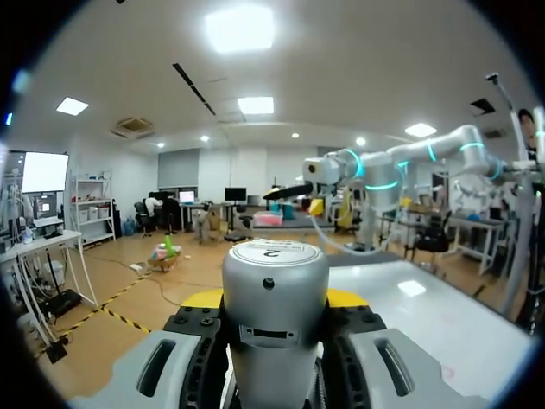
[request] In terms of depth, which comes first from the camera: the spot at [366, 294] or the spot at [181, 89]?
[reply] The spot at [366, 294]
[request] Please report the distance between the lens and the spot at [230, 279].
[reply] 0.07 metres
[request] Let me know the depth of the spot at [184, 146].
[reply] 4.48 metres
